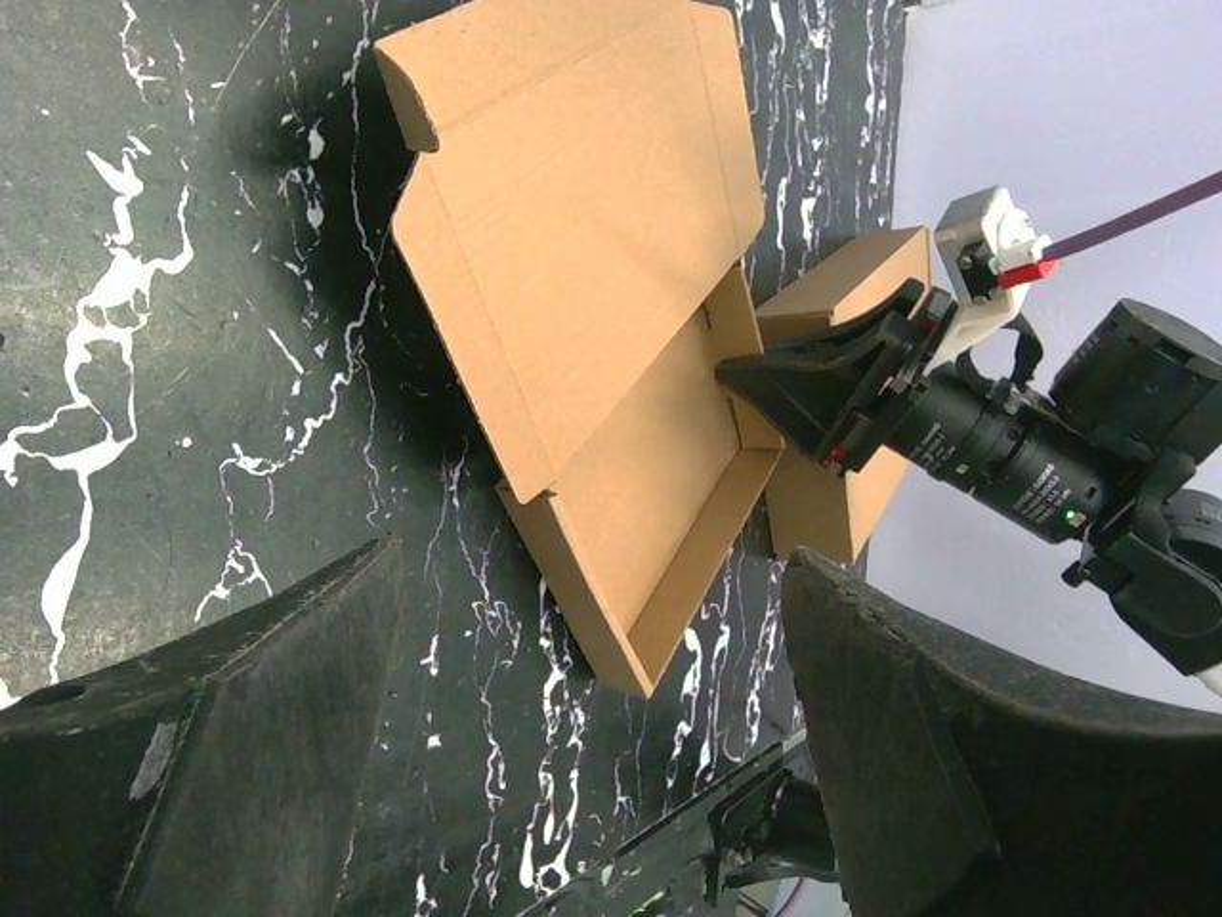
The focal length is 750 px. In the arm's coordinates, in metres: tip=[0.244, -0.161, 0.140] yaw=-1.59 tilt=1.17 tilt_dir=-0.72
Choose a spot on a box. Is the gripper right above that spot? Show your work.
Box: pixel (579, 214)
Where the gripper would land: (233, 505)
Error right in the image: about 0.119 m
Error up in the image: about 0.101 m
Image right, in the arm's axes = (cos(yaw), sin(yaw)) = (cos(-1.59), sin(-1.59)) = (-0.019, -1.000)
Image up, in the arm's axes = (-sin(yaw), cos(yaw)) = (1.000, -0.019)
Move = error right * image right + error up * image up = 0.119 * (-0.019, -1.000) + 0.101 * (1.000, -0.019) = (0.099, -0.121) m
New position = tip + move = (0.244, -0.161) + (0.099, -0.121) = (0.343, -0.282) m
Distance to move = sqrt(0.099^2 + (-0.121)^2) = 0.156 m
Lined up (within 0.02 m)? 0.156 >= 0.02, so no
